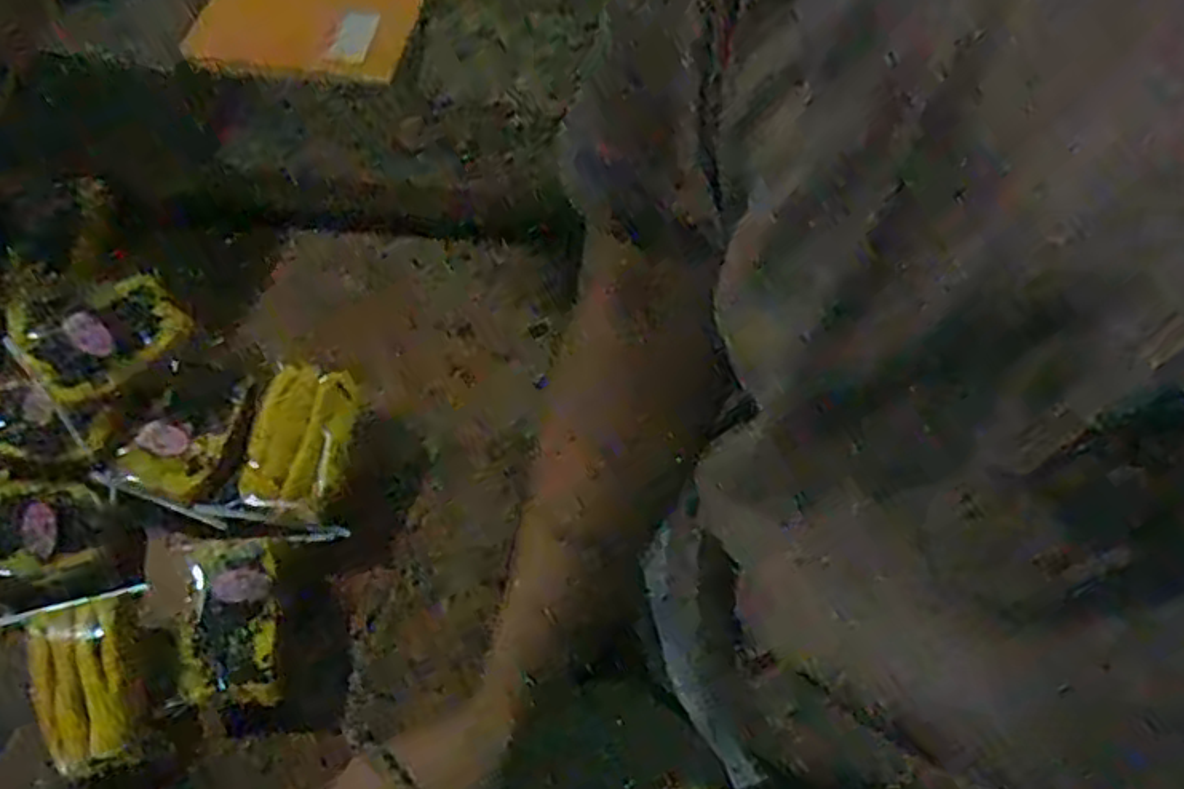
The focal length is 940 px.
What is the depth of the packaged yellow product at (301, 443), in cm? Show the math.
Edge pixels: (319, 366), (277, 520)
Actual size: about 11.0 cm
Size in the image = sqrt((319 - 277)^2 + (520 - 366)^2) = 160 px
Depth = focal length * actual size / size in the image = 940 * 11.0 / 160 = 64.6 cm
